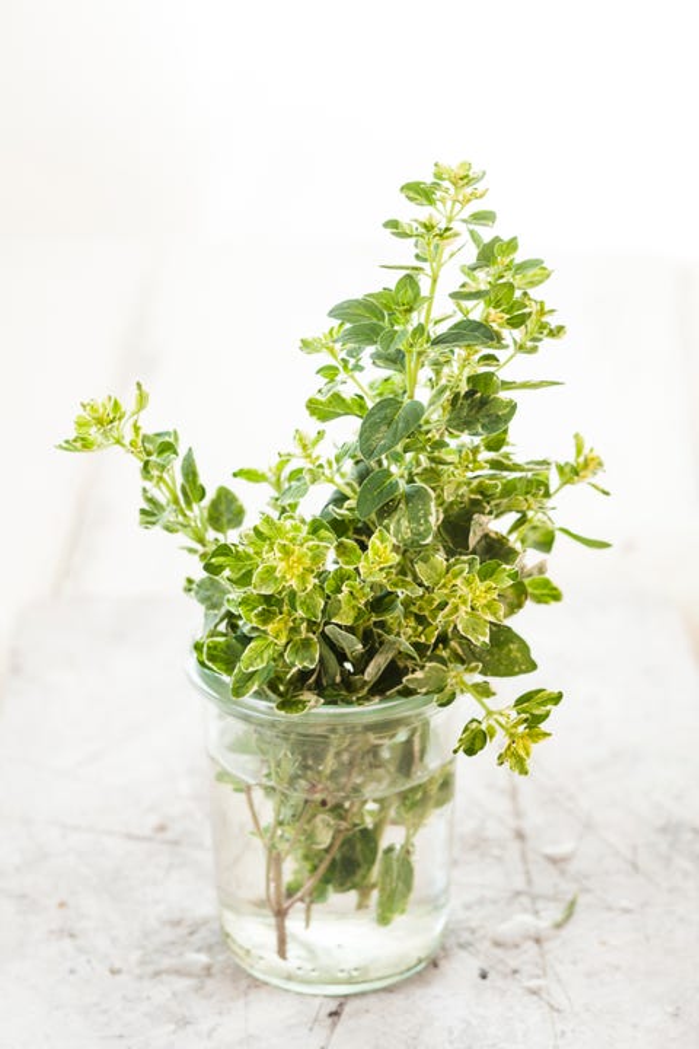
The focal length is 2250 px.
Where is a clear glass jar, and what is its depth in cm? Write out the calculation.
Pixel: (329, 835)
Opposite edges: (315, 710), (350, 992)
Apparent span = sqrt((350 - 315)^2 + (992 - 710)^2) = 284 px
Physical span: about 8.0 cm
Depth = focal length * physical span / apparent span = 2250 * 8.0 / 284 = 63.4 cm
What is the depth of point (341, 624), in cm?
58.6
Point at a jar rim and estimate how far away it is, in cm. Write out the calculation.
Pixel: (312, 716)
Opposite edges: (190, 678), (440, 710)
Apparent span = sqrt((440 - 190)^2 + (710 - 678)^2) = 252 px
Physical span: about 6.8 cm
Depth = focal length * physical span / apparent span = 2250 * 6.8 / 252 = 60.7 cm
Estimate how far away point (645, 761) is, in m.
0.769
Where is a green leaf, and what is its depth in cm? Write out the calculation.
Pixel: (393, 883)
Opposite edges: (388, 924), (401, 845)
Apparent span = sqrt((401 - 388)^2 + (924 - 845)^2) = 80 px
Physical span: about 2.2 cm
Depth = focal length * physical span / apparent span = 2250 * 2.2 / 80 = 61.9 cm
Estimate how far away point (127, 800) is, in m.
0.748
